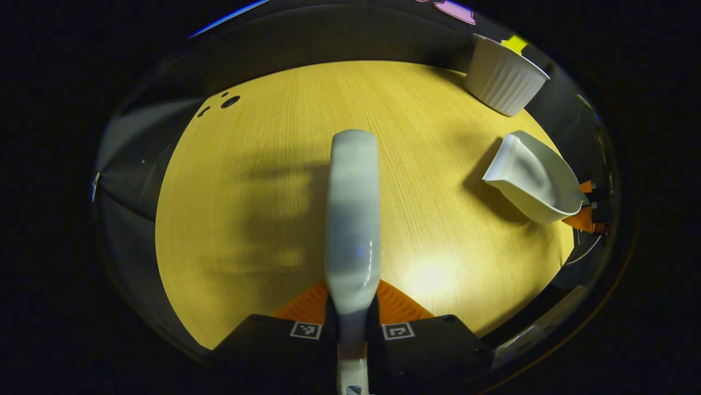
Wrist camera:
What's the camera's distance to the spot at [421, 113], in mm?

Roughly 229 mm

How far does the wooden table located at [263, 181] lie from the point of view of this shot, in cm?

Roughly 19.1 cm

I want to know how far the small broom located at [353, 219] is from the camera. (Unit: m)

Roughly 0.108 m

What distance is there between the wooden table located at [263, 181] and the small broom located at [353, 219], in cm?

Roughly 14.1 cm

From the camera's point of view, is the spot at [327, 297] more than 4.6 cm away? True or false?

True

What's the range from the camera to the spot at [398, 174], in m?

Roughly 0.188 m

